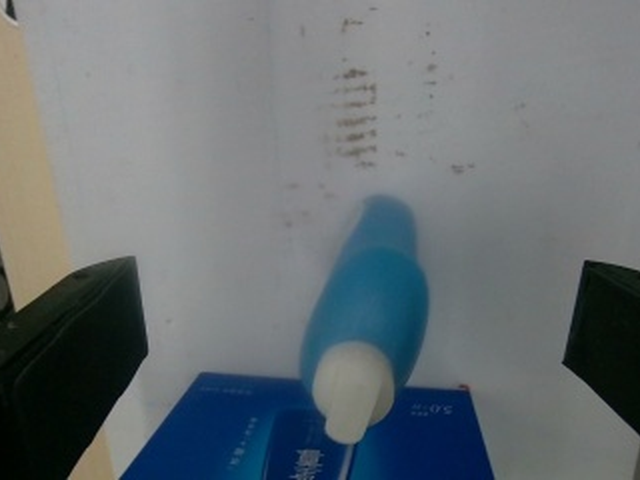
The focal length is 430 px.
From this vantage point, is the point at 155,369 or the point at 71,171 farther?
the point at 155,369

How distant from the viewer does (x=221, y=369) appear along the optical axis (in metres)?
0.405

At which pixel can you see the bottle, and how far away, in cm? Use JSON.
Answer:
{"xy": [373, 309], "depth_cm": 18.9}

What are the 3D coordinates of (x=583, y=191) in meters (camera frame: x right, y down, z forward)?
(0.189, -0.035, 0.315)

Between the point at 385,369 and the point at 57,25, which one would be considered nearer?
the point at 385,369

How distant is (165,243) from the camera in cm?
37.5

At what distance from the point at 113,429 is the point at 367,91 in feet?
1.378

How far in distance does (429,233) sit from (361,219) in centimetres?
5.4

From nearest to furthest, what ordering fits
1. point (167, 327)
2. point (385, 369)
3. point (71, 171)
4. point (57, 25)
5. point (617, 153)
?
point (385, 369) < point (617, 153) < point (57, 25) < point (71, 171) < point (167, 327)

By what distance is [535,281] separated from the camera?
0.338 m

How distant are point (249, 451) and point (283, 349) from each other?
0.097 m

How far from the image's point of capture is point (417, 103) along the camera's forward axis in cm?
31.4

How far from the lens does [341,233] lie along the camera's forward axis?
0.349 metres

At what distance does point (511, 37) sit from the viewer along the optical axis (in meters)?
0.294

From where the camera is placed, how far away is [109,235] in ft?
1.250

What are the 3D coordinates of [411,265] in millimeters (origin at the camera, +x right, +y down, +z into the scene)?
(43, 12, 206)

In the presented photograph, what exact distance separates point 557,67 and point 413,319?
0.716 feet

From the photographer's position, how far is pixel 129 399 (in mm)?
433

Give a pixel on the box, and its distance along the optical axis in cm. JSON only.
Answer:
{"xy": [307, 429], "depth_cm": 33.2}
